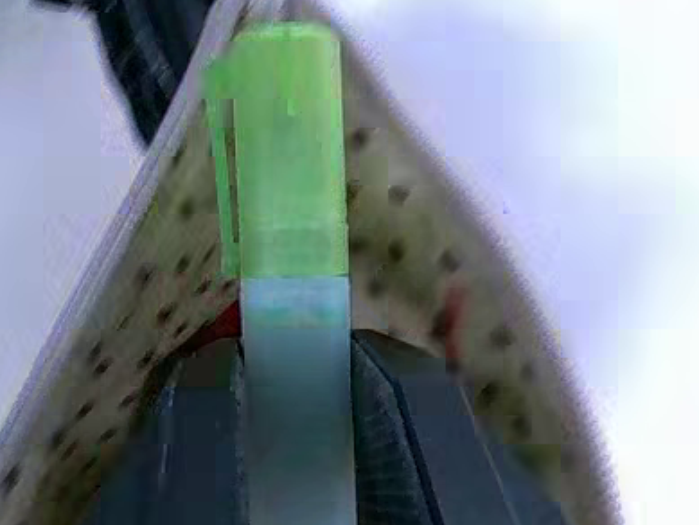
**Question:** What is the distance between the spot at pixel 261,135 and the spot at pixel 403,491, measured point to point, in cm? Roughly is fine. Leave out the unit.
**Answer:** 5

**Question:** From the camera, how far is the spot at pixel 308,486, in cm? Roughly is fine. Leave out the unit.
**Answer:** 9

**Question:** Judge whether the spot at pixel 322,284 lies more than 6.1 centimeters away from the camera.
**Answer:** yes

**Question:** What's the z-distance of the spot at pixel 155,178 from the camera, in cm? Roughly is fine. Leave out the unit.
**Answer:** 11

